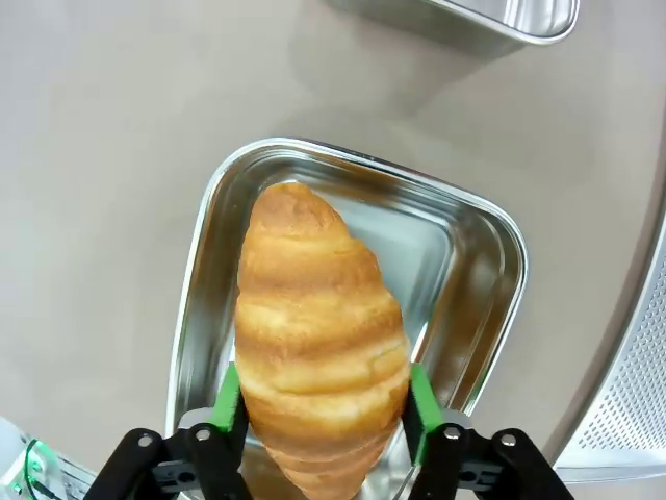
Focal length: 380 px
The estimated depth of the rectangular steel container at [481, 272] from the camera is 16.4 cm.
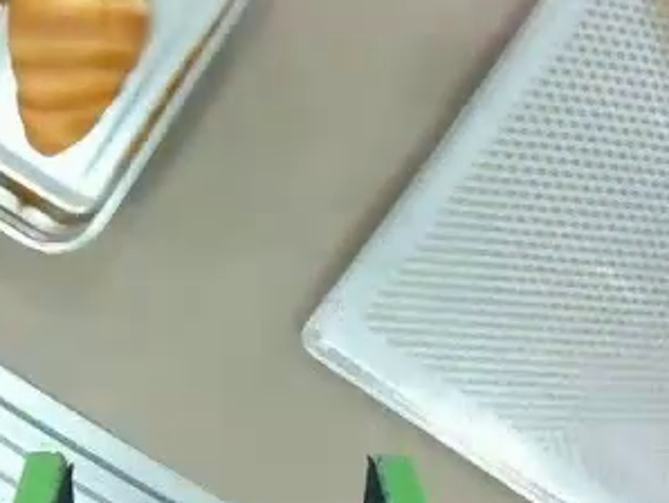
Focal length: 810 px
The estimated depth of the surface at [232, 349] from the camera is 45.8 cm.
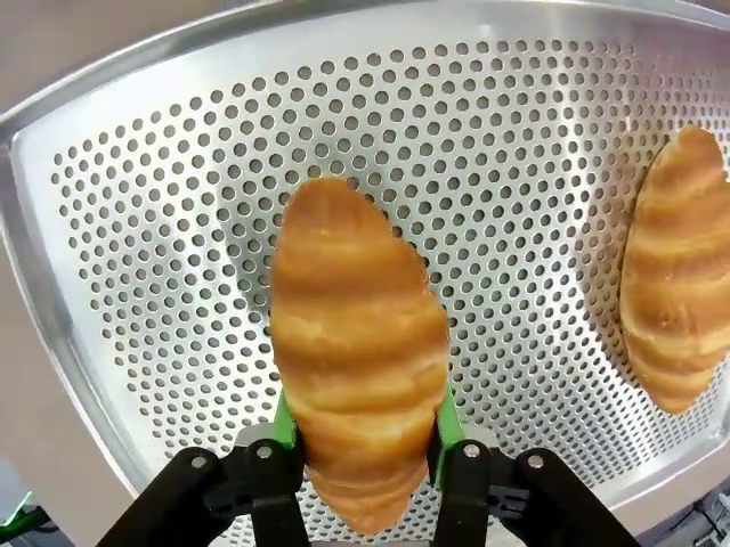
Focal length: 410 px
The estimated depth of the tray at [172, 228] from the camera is 14.2 cm.
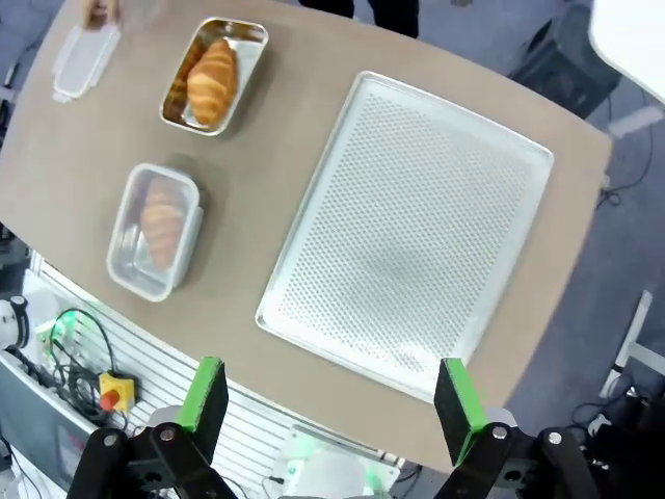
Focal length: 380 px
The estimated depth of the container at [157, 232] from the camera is 53.5 cm.
